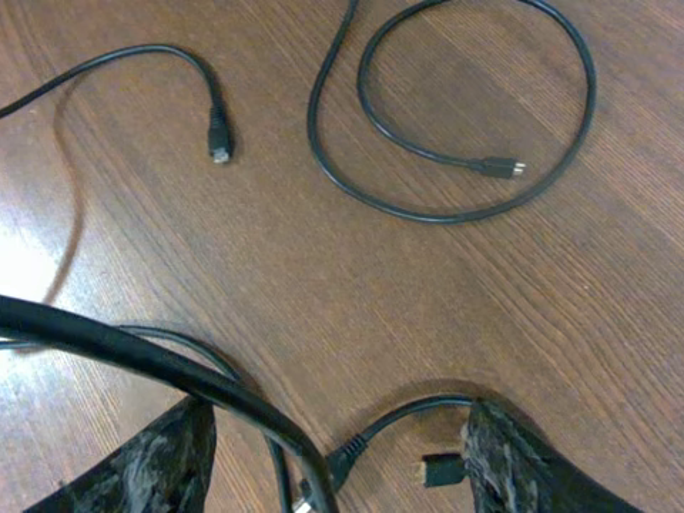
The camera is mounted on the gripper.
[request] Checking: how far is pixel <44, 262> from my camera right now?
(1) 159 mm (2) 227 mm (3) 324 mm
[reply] (3) 324 mm
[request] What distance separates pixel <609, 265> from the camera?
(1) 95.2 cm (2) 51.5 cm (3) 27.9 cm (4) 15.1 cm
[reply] (3) 27.9 cm
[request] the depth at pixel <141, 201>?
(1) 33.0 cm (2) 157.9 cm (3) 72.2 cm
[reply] (1) 33.0 cm
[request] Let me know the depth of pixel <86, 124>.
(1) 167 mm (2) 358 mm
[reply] (2) 358 mm
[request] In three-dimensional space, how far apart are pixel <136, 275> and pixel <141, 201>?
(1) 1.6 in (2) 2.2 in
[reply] (2) 2.2 in
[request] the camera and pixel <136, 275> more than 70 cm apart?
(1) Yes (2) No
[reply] (2) No
